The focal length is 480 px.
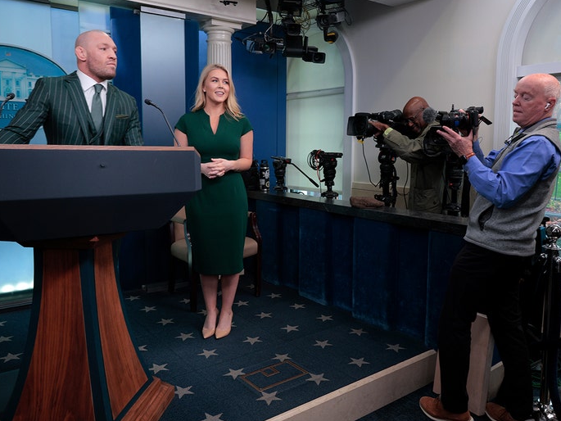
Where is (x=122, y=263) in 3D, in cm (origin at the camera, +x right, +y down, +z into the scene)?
(-126, 42, 386)

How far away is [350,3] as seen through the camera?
528cm

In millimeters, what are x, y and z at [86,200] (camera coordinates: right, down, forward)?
(-516, -27, 1285)

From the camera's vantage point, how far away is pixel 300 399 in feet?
7.19

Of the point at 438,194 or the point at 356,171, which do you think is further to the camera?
the point at 356,171

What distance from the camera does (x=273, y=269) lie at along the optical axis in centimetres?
407

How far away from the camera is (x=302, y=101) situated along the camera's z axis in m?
6.89

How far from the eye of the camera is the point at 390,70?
196 inches

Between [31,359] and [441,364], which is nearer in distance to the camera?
[31,359]

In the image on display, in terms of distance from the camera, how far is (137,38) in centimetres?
374

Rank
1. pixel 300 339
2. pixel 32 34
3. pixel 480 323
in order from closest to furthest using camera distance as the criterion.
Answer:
pixel 480 323 → pixel 300 339 → pixel 32 34

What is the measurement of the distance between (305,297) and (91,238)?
2420 millimetres

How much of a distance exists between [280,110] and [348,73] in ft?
2.84

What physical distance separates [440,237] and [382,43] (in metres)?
3.04

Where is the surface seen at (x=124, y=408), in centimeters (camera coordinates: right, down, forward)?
(-53, 67, 164)

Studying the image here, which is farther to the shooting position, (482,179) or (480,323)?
(480,323)

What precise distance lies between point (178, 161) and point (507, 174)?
1236mm

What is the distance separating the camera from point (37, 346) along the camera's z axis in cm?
153

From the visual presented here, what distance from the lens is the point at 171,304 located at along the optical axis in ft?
11.6

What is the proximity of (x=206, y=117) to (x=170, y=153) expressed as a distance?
1.27 metres

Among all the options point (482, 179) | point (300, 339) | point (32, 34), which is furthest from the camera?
point (32, 34)

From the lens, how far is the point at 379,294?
307 cm

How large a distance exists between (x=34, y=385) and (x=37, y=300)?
0.27 m
